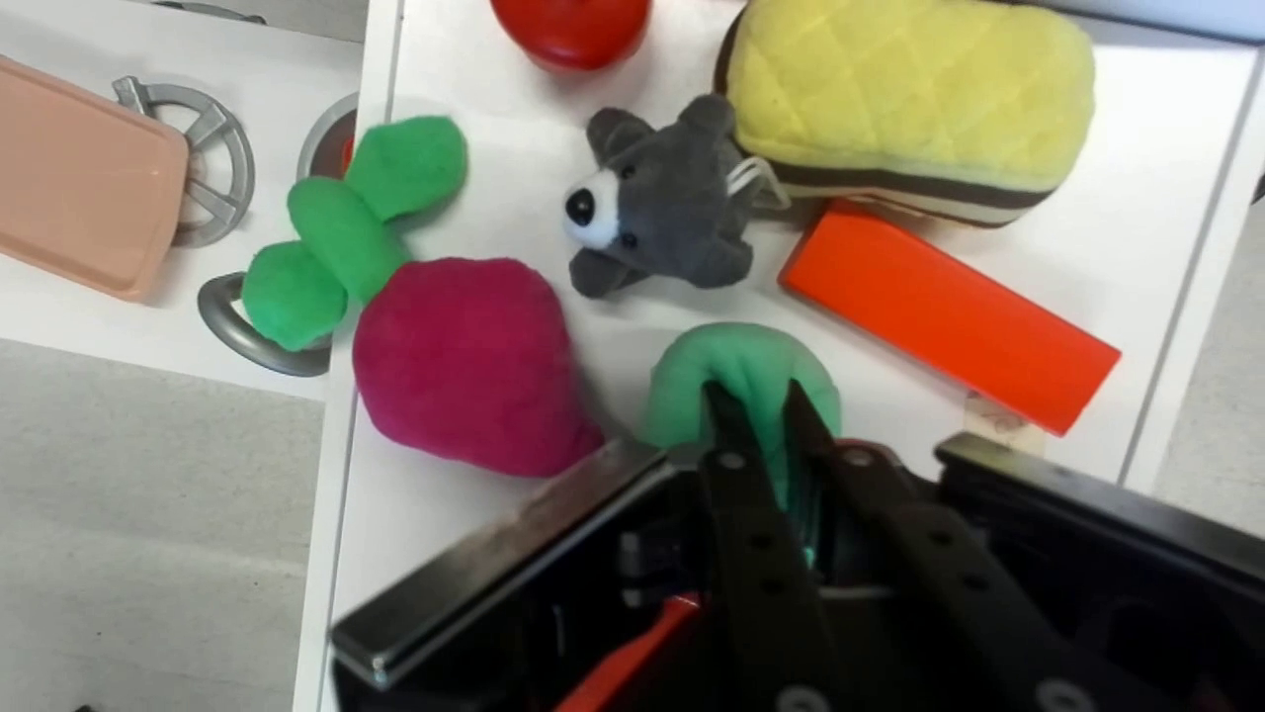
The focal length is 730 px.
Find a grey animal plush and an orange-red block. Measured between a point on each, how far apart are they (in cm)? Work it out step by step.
Grey animal plush: at (671, 203), depth ≈ 16.7 cm
Orange-red block: at (950, 315), depth ≈ 20.4 cm
Offset in the image plane ≈ 8.4 cm
Depth offset = 20.4 − 16.7 = 3.7 cm
Straight-line distance = √(offset in the image plane² + depth offset²) = √(8.4² + 3.7²) = 9.2 cm
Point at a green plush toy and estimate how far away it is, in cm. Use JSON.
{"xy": [740, 345], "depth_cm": 18.1}
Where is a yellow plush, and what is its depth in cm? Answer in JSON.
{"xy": [909, 93], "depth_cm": 16.2}
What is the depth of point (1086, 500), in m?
0.111
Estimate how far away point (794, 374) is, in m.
0.174
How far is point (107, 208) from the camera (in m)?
0.593
